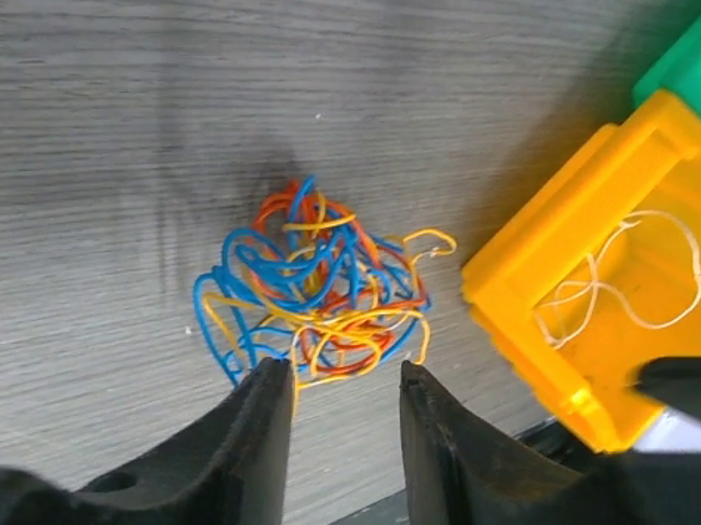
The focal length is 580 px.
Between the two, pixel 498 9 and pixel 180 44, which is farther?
pixel 498 9

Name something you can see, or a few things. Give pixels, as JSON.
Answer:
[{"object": "thin white cable", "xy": [627, 291]}, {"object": "yellow bin", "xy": [532, 313]}, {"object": "cables", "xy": [313, 286]}]

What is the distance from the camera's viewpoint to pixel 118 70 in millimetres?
147

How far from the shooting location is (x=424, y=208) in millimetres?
241

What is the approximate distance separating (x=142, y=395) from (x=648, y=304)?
1.001 ft

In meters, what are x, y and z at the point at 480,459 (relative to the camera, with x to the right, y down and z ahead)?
(0.019, 0.028, 0.081)

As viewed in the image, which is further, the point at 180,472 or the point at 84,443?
the point at 84,443

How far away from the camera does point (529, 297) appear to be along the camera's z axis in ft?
0.789

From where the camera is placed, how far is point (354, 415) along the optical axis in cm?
29.3

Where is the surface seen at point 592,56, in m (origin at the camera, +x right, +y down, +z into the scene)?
(0.104, -0.088, 0.252)

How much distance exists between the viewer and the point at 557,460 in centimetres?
49.1

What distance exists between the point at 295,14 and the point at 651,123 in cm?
15.8

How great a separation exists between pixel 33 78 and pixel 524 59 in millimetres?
172

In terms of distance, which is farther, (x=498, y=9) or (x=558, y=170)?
(x=558, y=170)

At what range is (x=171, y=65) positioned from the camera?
15.4 cm

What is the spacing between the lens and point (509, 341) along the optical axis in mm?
246

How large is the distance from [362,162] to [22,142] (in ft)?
0.350

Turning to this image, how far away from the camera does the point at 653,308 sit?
1.172 feet
